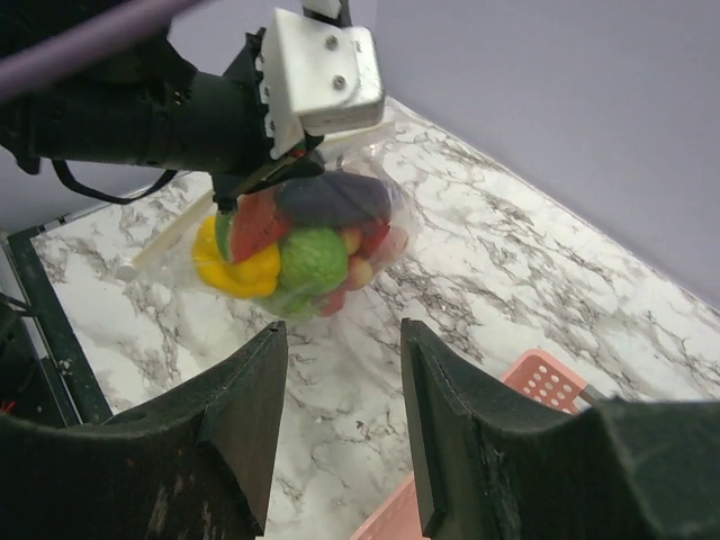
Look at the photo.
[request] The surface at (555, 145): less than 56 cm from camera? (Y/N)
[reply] N
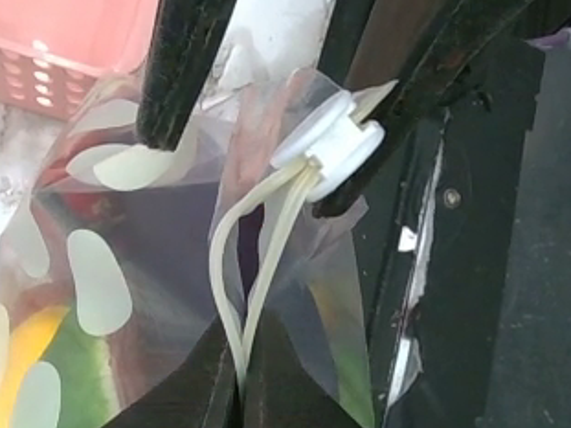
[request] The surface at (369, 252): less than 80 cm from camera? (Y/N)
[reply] Y
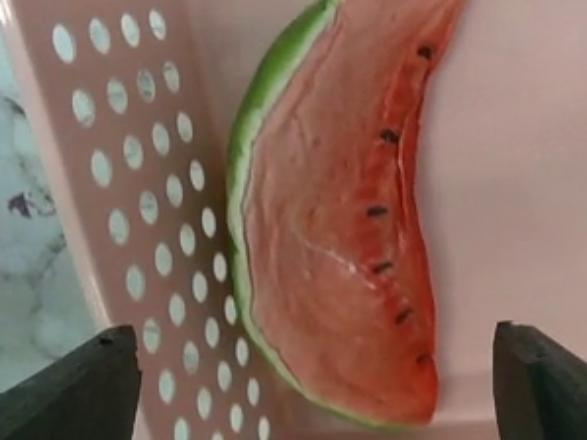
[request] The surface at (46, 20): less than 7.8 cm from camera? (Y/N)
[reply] N
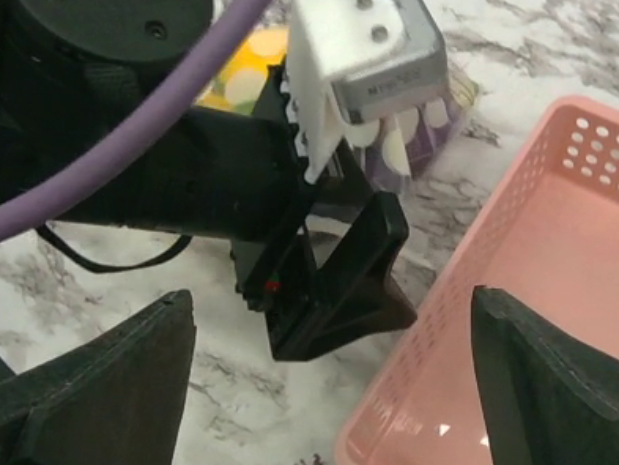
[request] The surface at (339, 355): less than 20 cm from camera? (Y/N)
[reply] N
